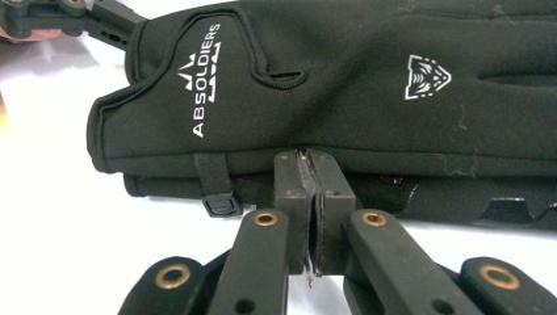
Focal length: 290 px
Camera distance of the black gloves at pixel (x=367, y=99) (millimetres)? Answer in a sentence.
I'd say 110 millimeters.
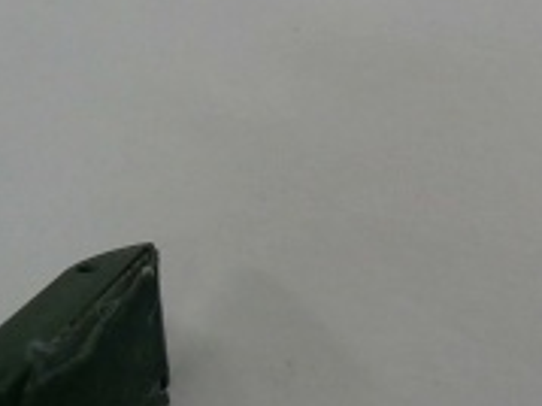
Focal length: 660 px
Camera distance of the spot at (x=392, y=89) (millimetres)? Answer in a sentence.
I'd say 130 millimeters.
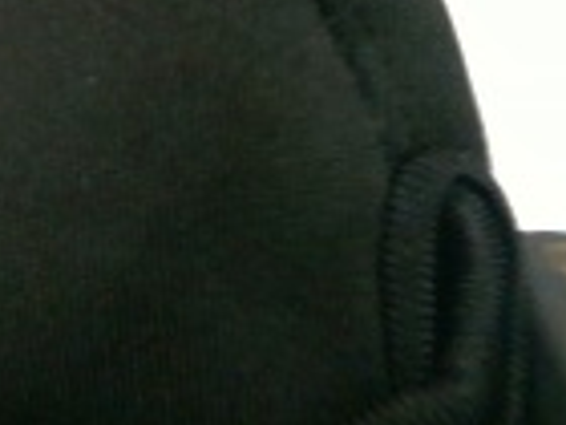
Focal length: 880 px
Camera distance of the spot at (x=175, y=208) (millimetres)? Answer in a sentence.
I'd say 75 millimeters.
